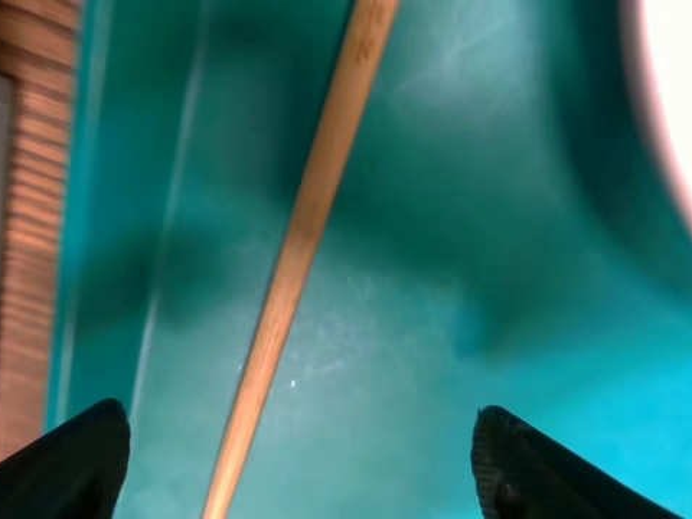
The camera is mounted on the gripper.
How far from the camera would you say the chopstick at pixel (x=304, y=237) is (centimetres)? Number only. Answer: 10.3
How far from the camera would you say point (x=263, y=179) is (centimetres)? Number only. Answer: 9.9
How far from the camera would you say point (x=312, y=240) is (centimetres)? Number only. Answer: 10.3
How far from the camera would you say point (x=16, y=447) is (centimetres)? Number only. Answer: 12.7
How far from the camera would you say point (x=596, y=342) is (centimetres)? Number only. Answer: 11.5
